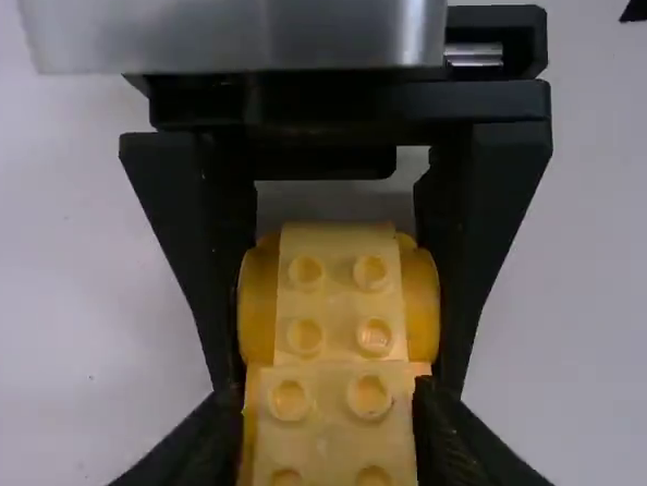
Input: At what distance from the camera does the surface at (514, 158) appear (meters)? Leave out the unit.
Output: 0.094
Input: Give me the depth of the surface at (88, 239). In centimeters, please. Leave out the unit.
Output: 16.1
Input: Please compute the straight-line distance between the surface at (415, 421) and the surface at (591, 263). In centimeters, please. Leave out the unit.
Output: 10.9
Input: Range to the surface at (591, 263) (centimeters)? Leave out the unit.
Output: 15.6
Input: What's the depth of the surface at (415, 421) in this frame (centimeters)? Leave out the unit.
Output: 8.9
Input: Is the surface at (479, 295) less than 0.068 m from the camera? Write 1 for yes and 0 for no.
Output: 0
